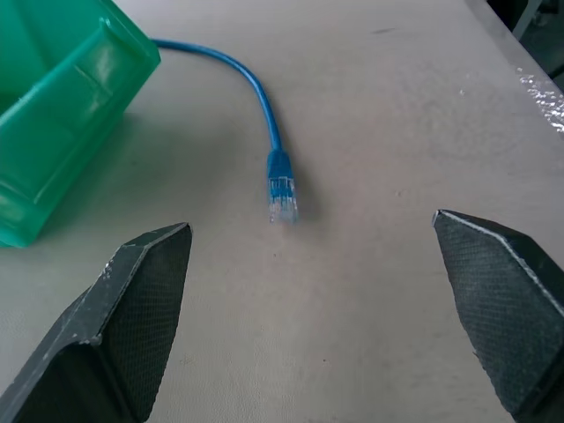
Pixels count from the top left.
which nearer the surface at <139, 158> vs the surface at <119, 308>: surface at <119, 308>
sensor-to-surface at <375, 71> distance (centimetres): 24.2
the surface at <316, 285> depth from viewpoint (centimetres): 13.5
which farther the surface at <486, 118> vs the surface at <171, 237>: surface at <486, 118>
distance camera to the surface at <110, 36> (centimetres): 15.7
